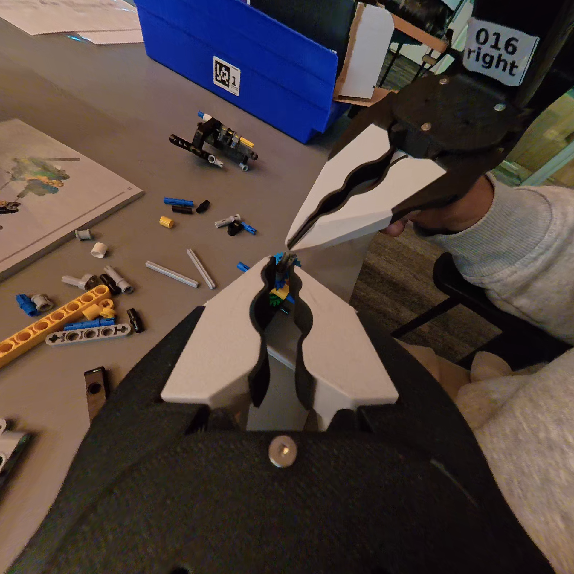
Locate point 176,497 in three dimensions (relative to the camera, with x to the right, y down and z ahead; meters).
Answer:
(-0.020, 0.038, 0.044)

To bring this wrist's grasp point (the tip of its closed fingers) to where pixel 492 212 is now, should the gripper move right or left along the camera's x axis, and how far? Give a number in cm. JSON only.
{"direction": "right", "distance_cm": 16.8}

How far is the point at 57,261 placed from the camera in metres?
0.159

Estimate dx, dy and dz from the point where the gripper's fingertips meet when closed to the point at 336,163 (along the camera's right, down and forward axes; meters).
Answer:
(0.033, -0.068, 0.008)

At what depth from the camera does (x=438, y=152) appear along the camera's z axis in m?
0.147

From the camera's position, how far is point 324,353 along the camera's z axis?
0.077 m

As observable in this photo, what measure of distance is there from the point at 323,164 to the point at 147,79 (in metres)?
0.254

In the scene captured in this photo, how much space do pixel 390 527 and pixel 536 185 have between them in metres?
4.219

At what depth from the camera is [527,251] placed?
0.683ft

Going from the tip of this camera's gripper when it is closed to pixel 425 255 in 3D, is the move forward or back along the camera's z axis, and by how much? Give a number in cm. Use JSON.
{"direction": "forward", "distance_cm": 138.5}

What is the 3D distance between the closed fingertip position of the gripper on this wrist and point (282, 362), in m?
0.068

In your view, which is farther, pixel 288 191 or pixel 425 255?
pixel 425 255

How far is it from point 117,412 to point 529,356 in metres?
0.403

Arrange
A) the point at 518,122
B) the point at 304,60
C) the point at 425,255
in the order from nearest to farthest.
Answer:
1. the point at 518,122
2. the point at 304,60
3. the point at 425,255

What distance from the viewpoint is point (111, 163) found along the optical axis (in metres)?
0.219

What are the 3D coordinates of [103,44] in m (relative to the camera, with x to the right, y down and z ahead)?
(-0.251, -0.331, 0.329)

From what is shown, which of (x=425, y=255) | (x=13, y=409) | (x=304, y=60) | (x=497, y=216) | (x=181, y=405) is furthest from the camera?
(x=425, y=255)

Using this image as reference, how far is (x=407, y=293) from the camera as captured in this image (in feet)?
4.243

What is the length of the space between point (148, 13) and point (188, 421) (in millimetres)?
478

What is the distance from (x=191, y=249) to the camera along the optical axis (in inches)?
7.46

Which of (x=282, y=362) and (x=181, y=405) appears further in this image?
(x=282, y=362)

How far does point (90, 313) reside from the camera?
14.2cm

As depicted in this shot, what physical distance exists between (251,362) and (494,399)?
0.748ft

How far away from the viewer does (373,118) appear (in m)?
0.166

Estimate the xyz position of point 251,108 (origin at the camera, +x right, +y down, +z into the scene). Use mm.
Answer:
(-50, -252, 340)

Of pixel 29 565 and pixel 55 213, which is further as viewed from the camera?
pixel 55 213

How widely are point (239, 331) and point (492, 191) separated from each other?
0.770 ft
